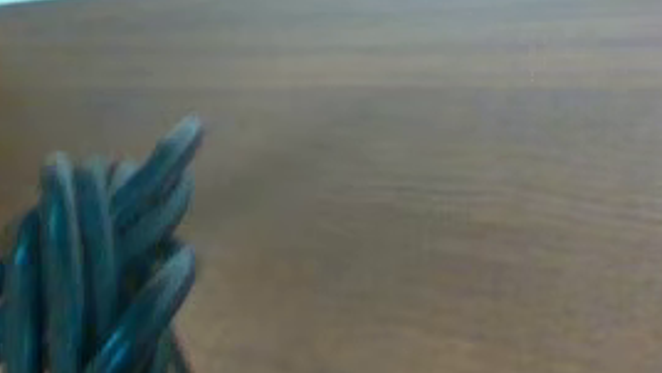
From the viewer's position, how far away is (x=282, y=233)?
22.18 inches

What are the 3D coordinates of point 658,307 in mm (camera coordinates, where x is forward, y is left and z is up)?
(439, -157, -61)

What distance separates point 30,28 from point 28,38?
1.7 centimetres

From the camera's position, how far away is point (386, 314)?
0.49 meters

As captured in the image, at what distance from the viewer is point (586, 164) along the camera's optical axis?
0.51 meters

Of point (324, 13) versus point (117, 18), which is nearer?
point (324, 13)

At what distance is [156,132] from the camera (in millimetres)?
695

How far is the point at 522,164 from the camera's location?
527 mm

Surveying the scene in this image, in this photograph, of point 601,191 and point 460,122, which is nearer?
point 601,191

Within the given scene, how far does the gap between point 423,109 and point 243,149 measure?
0.14 meters

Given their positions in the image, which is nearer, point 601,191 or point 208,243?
point 601,191

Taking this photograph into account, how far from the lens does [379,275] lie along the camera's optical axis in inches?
20.14

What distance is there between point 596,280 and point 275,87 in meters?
0.31

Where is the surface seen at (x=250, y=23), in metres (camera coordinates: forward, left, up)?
(0.741, 0.075, 0.148)

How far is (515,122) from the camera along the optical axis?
55.0cm

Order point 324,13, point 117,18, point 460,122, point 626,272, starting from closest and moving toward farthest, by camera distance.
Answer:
point 626,272, point 460,122, point 324,13, point 117,18

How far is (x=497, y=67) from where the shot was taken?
1.923 ft

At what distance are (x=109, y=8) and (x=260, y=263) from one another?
1.475 ft

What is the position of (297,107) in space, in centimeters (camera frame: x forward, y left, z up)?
(64.1, 2.9, 6.1)

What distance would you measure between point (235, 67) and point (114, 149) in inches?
5.10

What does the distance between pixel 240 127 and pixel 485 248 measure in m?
0.24

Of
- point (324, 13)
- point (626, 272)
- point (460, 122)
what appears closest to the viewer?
point (626, 272)

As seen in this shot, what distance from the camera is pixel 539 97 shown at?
0.56m
